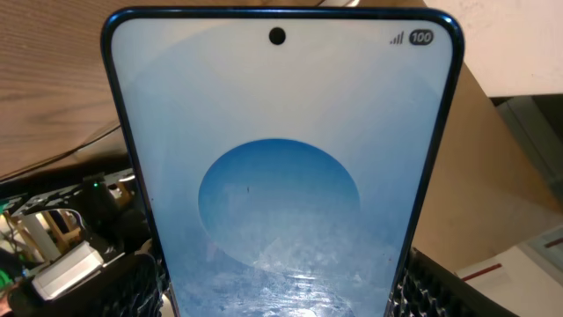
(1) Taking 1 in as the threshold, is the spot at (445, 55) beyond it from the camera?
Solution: yes
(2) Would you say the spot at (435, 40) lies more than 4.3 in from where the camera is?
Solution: no
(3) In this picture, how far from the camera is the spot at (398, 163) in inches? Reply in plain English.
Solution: The spot at (398, 163) sits about 2.9 in away.
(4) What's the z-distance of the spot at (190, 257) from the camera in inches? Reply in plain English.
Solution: 3.6 in, roughly.
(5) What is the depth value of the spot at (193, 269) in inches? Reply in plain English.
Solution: About 3.6 in from the camera.
